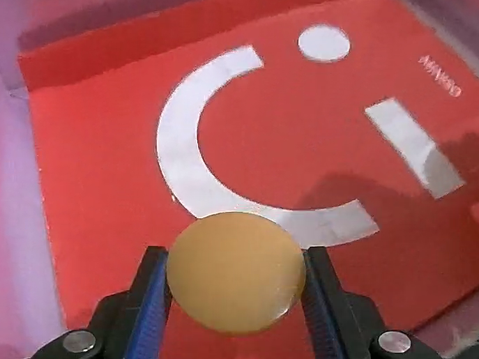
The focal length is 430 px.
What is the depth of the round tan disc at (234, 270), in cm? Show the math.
Physical size ~ 3.6 cm
Edges: (190, 224), (281, 319)
Size in the image = sqrt((281 - 190)**2 + (319 - 224)**2) = 132 px
Distance from the camera = focal length * physical size / size in the image = 430 * 3.6 / 132 = 11.7 cm
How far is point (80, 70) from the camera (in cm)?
23.8
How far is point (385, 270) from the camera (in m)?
0.164
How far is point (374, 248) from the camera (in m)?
0.171
